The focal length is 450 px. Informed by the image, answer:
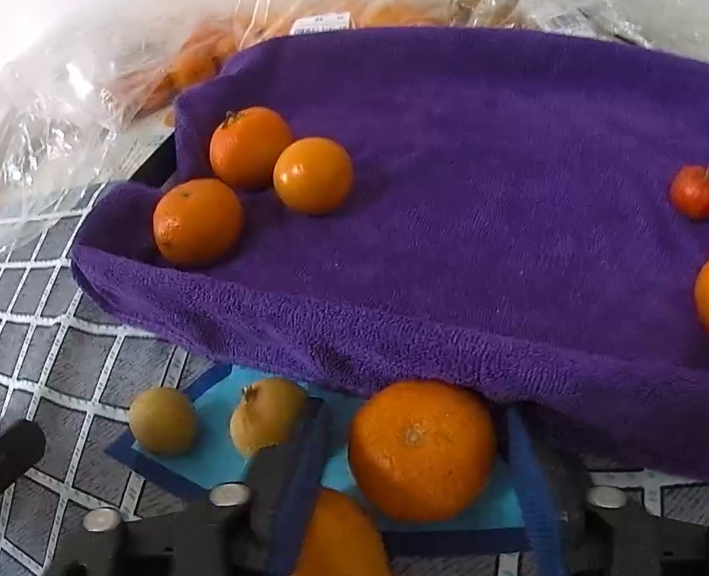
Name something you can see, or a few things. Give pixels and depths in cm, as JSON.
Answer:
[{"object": "large orange", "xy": [423, 449], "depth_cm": 9.9}, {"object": "red cherry-like fruit", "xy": [695, 193], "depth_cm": 13.6}]

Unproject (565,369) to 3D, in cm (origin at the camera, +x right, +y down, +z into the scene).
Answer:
(4.9, 1.9, 9.4)

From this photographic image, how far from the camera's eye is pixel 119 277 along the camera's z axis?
0.512ft

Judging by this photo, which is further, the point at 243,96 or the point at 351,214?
the point at 243,96

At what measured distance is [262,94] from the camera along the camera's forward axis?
0.847ft

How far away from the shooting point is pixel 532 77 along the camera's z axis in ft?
0.710

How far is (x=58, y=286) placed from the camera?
218mm

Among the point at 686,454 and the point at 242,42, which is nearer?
the point at 686,454

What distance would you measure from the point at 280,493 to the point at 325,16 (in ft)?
1.036

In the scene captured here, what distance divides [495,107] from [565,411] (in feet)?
0.578

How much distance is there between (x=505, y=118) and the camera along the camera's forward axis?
0.209m

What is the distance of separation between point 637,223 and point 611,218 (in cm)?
1.1

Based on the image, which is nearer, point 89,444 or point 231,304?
point 231,304

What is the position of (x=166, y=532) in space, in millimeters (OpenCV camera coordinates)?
(-37, 45, 69)

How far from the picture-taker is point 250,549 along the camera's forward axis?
6.4cm

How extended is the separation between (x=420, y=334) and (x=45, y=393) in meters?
0.181

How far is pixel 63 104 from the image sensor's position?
0.293m

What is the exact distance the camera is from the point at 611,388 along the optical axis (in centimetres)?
8.9
